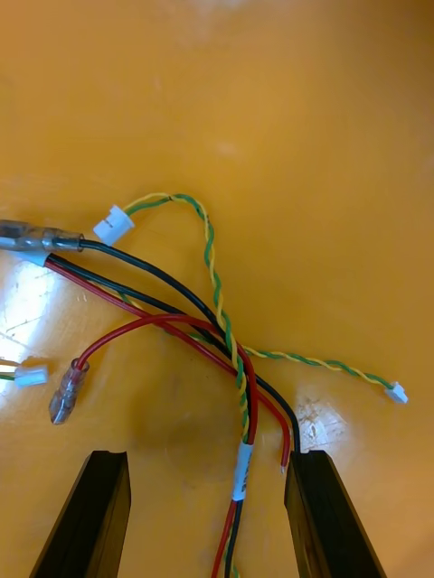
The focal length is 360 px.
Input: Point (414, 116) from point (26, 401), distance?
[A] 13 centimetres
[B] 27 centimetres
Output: A
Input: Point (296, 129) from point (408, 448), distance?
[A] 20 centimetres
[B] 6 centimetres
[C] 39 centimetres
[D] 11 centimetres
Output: D
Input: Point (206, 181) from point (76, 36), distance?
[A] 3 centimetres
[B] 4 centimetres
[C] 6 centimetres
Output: B
